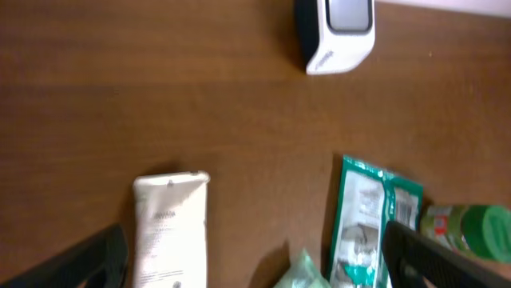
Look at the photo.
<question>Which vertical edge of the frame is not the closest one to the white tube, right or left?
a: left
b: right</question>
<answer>b</answer>
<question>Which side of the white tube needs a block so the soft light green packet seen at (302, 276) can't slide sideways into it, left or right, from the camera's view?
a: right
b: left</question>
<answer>a</answer>
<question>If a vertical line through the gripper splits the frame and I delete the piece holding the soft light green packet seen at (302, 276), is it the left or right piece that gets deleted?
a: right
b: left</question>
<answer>a</answer>
